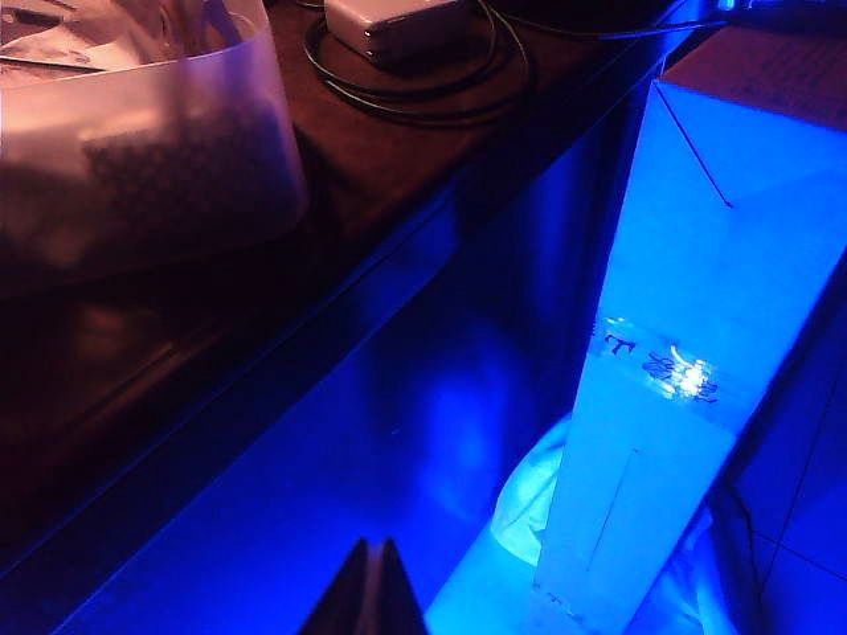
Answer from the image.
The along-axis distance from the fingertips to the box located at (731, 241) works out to 24.6 cm.
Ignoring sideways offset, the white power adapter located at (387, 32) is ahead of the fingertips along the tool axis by 37.6 cm.
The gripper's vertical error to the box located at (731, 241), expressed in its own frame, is 5.7 cm down.
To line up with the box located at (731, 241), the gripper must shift right.
